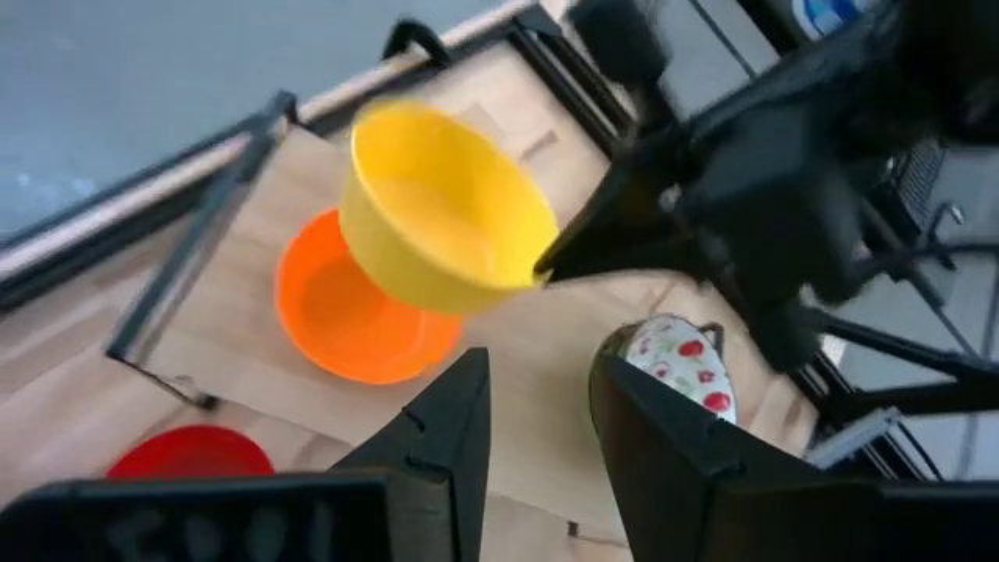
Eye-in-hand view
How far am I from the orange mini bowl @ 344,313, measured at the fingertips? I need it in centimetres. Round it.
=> The gap is 25 cm.
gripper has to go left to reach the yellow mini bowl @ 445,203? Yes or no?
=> yes
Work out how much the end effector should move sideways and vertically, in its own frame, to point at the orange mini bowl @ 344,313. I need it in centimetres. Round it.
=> You'd move 11 cm to the left and 7 cm down.
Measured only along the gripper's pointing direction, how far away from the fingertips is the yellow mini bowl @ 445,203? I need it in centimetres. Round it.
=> Around 20 cm to go.
